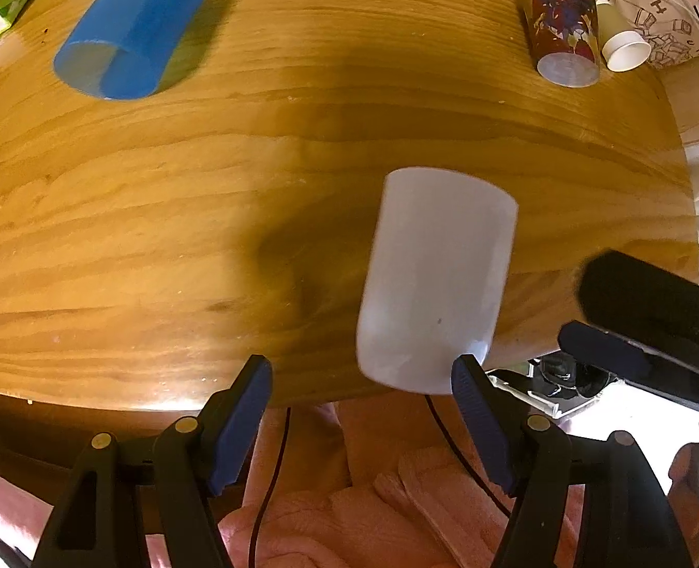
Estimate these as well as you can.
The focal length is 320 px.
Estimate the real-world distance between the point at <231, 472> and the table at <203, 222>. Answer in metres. 0.119 metres
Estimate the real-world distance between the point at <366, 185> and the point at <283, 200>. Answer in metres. 0.044 metres
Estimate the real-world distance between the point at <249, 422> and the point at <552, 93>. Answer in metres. 0.301 metres
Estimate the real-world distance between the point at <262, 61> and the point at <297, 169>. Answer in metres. 0.074 metres
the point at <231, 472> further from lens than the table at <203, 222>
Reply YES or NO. NO
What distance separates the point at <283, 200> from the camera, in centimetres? 15.3 centimetres
